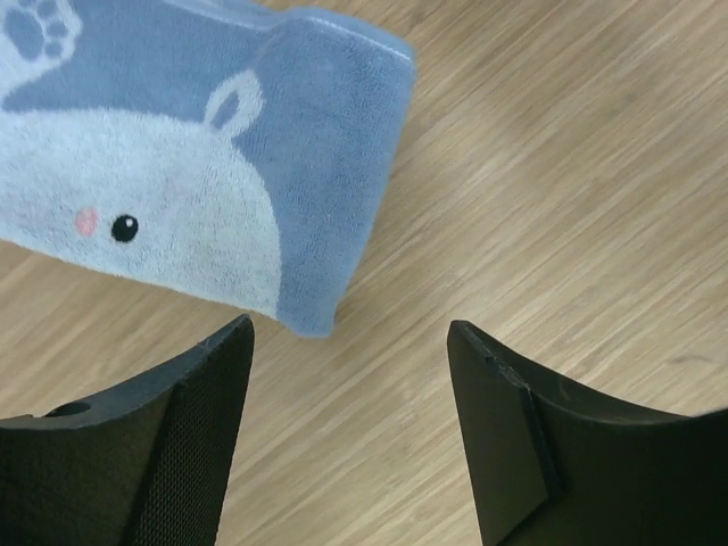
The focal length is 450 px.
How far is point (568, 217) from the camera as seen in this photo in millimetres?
212

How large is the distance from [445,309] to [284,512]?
0.135 metres

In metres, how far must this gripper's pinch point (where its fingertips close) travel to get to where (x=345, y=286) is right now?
0.060

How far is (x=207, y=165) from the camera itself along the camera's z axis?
0.196 m

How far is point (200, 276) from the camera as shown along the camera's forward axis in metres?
0.199

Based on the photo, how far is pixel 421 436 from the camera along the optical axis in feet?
0.739

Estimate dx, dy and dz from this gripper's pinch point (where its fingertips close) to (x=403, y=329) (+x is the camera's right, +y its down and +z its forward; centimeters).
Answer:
(2.2, 0.8, 7.1)

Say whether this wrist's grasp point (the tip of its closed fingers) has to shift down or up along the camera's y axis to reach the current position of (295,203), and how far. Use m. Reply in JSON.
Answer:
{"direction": "up", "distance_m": 0.050}

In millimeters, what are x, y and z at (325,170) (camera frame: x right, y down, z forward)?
(-17, -46, 194)

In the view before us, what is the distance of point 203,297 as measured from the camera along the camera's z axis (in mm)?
203

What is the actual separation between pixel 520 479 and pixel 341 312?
0.140 metres

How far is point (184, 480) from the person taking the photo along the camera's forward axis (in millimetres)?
89

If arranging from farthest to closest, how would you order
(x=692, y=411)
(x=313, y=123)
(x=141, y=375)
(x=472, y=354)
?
(x=692, y=411) > (x=313, y=123) > (x=472, y=354) > (x=141, y=375)

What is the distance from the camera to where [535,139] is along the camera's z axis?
209 mm

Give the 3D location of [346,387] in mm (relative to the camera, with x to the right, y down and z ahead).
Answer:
(-9, 56, 224)

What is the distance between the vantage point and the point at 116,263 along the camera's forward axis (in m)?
0.195

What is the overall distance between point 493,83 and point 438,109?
28 mm

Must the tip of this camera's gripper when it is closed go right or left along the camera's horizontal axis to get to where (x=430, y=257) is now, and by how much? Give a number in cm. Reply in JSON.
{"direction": "right", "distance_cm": 3.5}

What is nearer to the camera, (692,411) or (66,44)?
(66,44)

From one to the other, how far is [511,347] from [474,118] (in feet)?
0.365

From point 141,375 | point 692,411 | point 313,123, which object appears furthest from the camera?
point 692,411

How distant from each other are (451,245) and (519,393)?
0.436 feet

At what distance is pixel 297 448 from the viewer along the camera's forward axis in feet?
0.747

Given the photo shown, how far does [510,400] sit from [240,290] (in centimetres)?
14.2

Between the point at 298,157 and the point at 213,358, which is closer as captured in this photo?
the point at 213,358

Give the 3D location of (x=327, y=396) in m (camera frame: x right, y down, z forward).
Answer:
(-0.019, 0.061, 0.224)

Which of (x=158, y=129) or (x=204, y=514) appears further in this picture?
(x=158, y=129)
